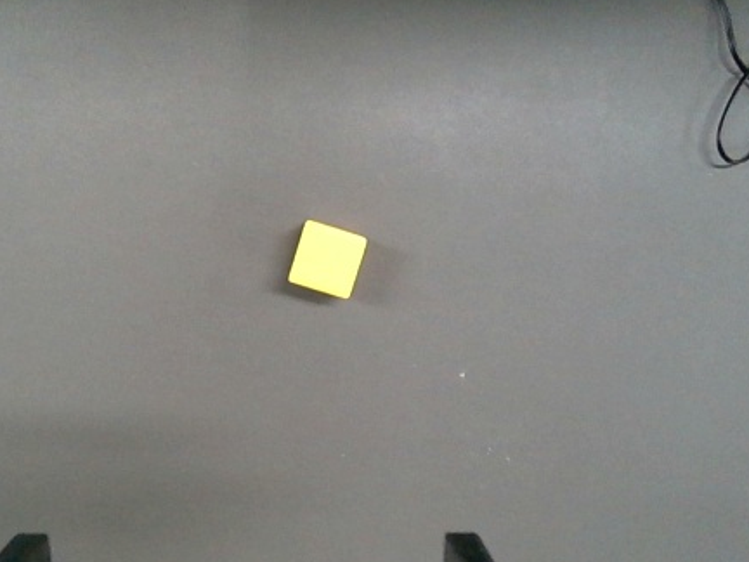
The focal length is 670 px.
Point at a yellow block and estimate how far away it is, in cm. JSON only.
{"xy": [330, 252], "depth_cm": 51.6}
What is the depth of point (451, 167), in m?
0.555
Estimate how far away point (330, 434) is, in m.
0.591
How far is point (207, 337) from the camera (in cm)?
58.3
